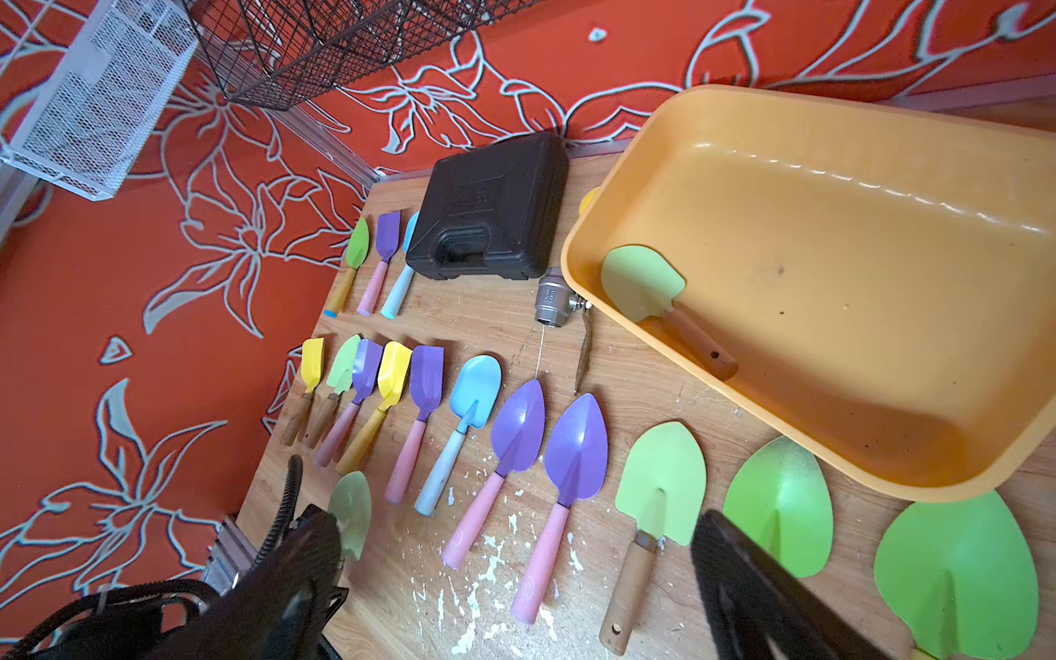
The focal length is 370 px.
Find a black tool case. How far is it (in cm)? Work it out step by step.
Pixel: (496, 188)
Endpoints: (474, 274), (502, 142)
Size in the image = sqrt((502 - 474)^2 + (274 - 142)^2) = 135 px
True size ≈ 19.1 cm
Depth = focal length * true size / size in the image = 370 * 19.1 / 135 = 52.3 cm
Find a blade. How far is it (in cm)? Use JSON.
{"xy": [522, 416], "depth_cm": 44.9}
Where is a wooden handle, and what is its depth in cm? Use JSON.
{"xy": [320, 418], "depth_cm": 64.9}
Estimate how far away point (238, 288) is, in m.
0.71
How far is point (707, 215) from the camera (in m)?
0.41
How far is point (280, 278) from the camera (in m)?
0.76
